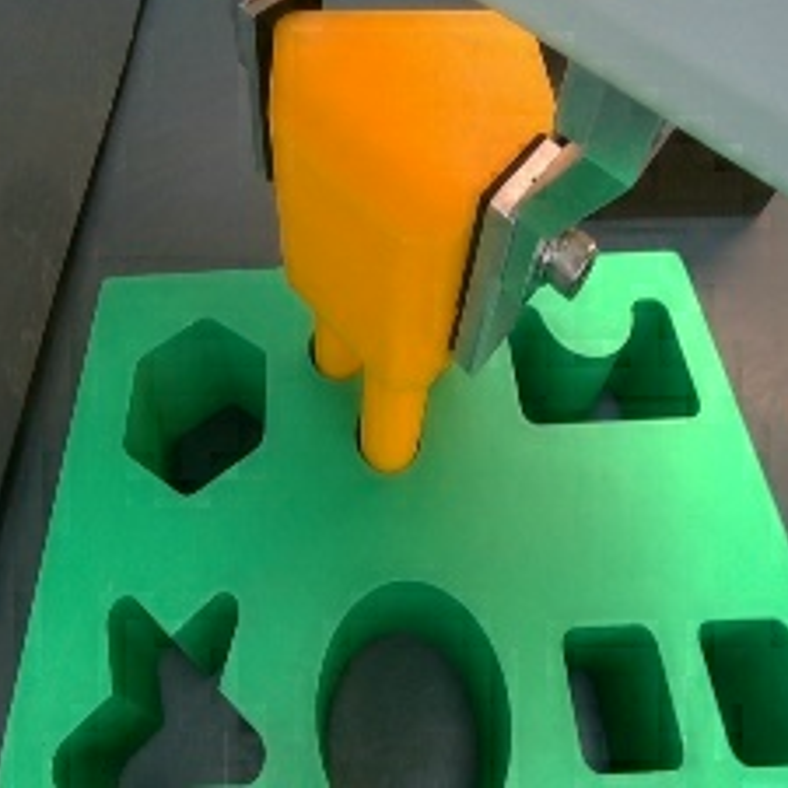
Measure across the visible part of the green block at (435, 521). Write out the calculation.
Physical size: about 22.3 cm
Edges: (54, 521), (775, 521)
Size in pixels = 775 - 54 = 721 px
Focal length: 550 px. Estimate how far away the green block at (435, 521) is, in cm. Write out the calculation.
Distance = focal length * physical size / size in pixels = 550 * 22.3 / 721 = 17.0 cm
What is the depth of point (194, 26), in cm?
37.2
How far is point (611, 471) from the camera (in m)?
0.17
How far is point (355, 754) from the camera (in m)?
0.18
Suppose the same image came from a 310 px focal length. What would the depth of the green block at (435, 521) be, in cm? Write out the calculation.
Distance = focal length * physical size / size in pixels = 310 * 22.3 / 721 = 9.6 cm
